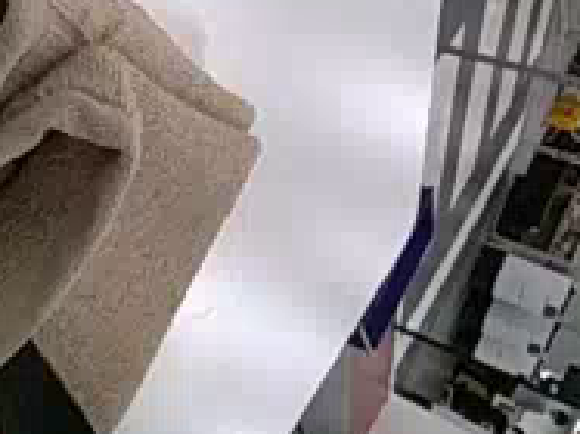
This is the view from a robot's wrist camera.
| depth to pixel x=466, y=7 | 405.3cm |
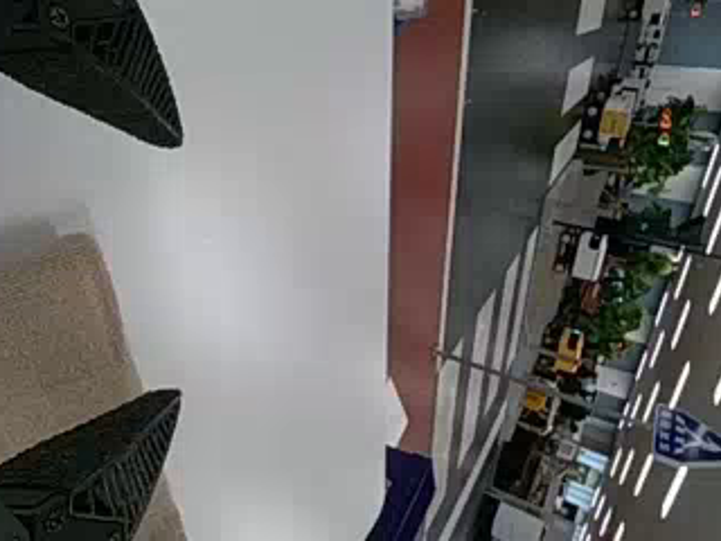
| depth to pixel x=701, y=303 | 788.1cm |
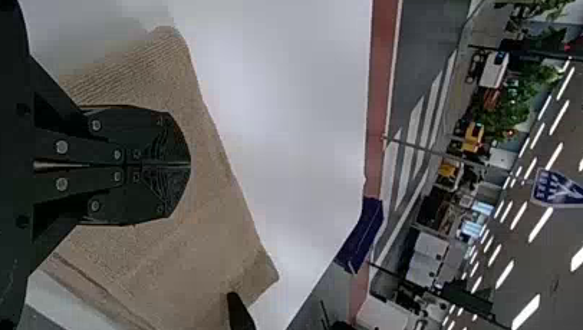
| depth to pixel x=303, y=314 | 348.1cm |
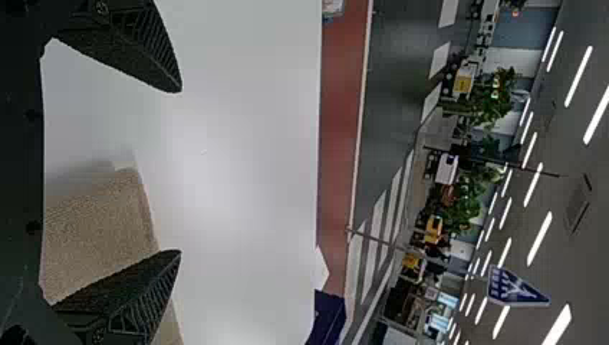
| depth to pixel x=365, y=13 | 283.3cm |
